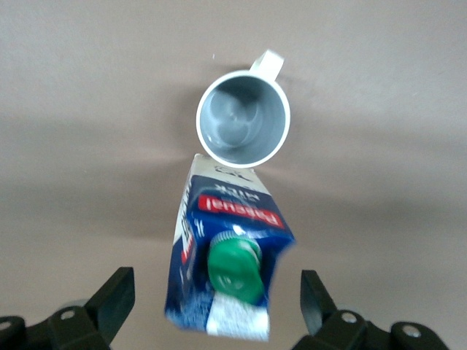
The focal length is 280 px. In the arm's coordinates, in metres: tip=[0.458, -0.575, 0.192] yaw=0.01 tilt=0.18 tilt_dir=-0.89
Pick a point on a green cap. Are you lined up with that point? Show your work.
Green cap: pixel (235, 268)
Going straight down, the gripper lands at: (218, 284)
Error right in the image: about 0.010 m
Error up in the image: about 0.016 m
Image right, in the arm's axes = (cos(yaw), sin(yaw)) = (cos(0.01), sin(0.01)) = (1.000, 0.010)
Image up, in the arm's axes = (-sin(yaw), cos(yaw)) = (-0.010, 1.000)
Move = error right * image right + error up * image up = 0.010 * (1.000, 0.010) + 0.016 * (-0.010, 1.000) = (0.010, 0.016) m
New position = tip + move = (0.458, -0.575) + (0.010, 0.016) = (0.468, -0.559) m
Distance to move = sqrt(0.010^2 + 0.016^2) = 0.019 m
Lined up (within 0.02 m)? 0.019 < 0.02, so yes
